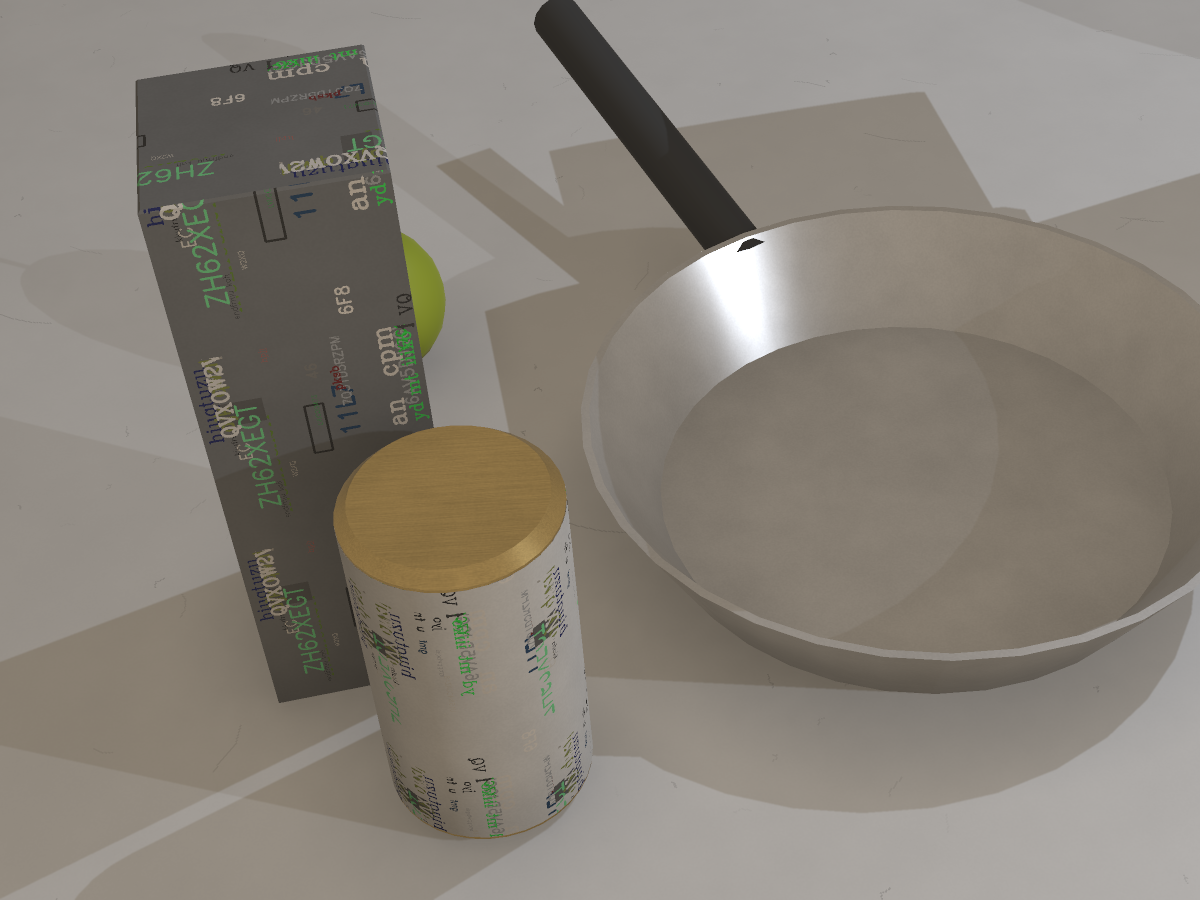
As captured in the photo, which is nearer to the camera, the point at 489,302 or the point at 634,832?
the point at 634,832

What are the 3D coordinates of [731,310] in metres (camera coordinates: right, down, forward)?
(0.052, -0.056, 0.709)

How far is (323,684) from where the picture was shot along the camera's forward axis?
60.3 cm

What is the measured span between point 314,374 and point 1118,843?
28.2 centimetres

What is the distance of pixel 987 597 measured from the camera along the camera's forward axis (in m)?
0.615

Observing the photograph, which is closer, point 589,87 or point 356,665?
point 356,665

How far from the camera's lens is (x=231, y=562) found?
25.84 inches

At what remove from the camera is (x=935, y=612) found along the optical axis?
24.08 inches

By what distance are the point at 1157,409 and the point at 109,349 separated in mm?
427

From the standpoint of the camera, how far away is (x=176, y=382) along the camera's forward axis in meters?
0.735

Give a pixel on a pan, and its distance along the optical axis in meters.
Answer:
[893, 424], 0.683 meters

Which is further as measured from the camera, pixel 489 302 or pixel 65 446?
pixel 489 302

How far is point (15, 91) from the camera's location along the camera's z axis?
3.008ft

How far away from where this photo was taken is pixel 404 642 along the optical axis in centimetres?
49.6

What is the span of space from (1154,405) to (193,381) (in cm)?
36.3

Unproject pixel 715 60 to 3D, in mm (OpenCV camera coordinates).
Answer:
(58, -196, 896)

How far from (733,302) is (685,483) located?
86 millimetres

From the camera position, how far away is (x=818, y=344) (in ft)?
2.366
